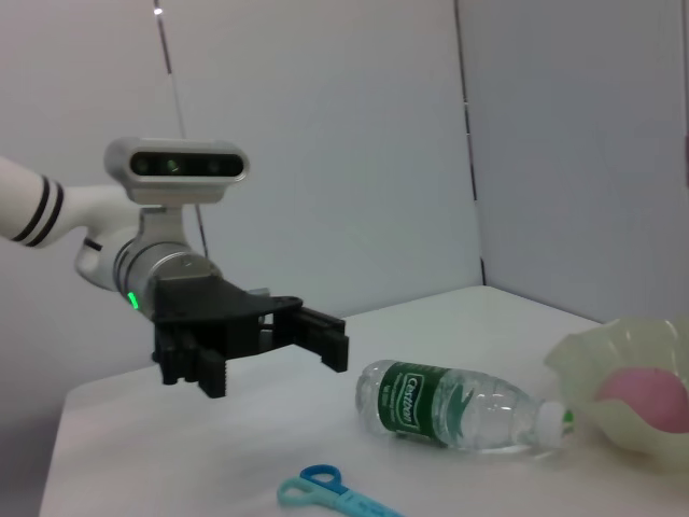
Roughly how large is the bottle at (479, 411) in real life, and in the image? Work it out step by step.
True size ≈ 18.2 cm
Edge pixels: (357, 394), (572, 425)
Size in pixels = √((572 - 357)² + (425 - 394)²) = 217 px
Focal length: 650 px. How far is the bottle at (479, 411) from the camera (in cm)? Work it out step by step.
Depth = focal length × true size / size in pixels = 650 × 18.2 / 217 = 54.5 cm
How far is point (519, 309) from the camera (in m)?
0.871
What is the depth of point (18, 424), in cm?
85.1
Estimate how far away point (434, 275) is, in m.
1.000
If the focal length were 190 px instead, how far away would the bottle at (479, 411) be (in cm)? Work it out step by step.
Depth = focal length × true size / size in pixels = 190 × 18.2 / 217 = 15.9 cm
